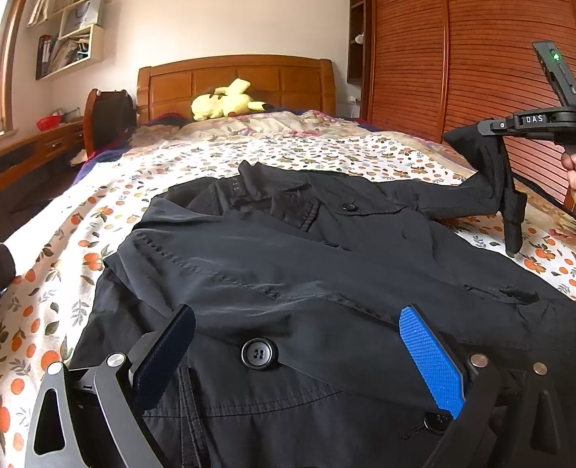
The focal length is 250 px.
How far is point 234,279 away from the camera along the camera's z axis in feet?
0.754

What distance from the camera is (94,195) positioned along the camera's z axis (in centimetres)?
42.1

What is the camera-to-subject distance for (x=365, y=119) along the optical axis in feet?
5.076

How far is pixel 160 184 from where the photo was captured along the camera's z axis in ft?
1.705

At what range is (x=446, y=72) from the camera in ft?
2.605

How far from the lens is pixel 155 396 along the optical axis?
0.211ft

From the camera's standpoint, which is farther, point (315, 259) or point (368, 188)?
point (368, 188)

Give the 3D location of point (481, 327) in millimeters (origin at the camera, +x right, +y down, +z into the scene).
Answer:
(147, 71, 141)

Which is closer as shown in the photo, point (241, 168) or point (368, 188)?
point (368, 188)

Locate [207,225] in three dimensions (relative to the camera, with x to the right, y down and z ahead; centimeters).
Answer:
(-10.3, -1.1, 31.0)

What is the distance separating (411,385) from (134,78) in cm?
216.7

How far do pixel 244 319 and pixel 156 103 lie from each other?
183.2cm

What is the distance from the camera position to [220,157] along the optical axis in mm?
754

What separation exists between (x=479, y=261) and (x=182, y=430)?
33.9 cm

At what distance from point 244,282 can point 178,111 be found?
5.593ft

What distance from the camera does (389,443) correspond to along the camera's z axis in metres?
0.098

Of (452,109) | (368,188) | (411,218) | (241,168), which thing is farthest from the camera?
(452,109)
